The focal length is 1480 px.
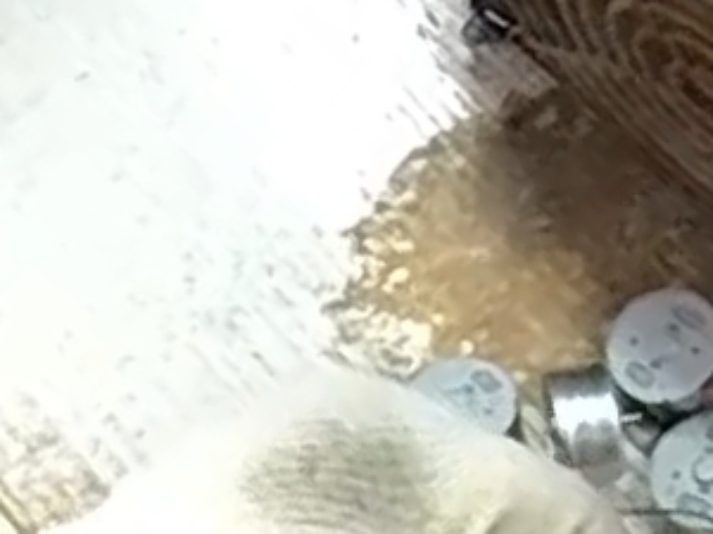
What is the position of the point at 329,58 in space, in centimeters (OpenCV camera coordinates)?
(-0.6, -4.6, 33.1)

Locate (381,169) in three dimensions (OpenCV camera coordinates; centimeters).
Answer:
(0.6, -2.1, 32.4)

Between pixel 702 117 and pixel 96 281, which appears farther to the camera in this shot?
pixel 96 281

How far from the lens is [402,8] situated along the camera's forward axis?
1.092ft

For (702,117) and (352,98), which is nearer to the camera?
(702,117)

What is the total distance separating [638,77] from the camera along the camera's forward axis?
27.6 centimetres

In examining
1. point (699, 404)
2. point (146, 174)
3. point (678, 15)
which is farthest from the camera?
point (146, 174)

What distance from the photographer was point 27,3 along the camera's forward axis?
13.27 inches

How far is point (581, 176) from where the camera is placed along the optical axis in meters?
0.320

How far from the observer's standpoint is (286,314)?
31.8 centimetres

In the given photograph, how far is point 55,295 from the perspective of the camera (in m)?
0.321

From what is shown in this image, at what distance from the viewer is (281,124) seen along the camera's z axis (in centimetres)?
32.6

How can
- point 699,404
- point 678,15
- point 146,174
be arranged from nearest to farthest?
point 678,15 → point 699,404 → point 146,174

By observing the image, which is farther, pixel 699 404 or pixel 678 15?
pixel 699 404

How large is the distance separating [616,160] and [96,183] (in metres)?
0.112

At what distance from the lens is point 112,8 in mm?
335

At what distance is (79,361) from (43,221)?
0.032 m

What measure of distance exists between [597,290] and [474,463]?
8.7 centimetres

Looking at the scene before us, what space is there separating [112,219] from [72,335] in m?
0.026

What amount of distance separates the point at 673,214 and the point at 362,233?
67mm

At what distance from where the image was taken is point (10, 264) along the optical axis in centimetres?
32.4

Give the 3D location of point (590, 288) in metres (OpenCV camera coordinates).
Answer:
(0.050, 0.005, 0.316)
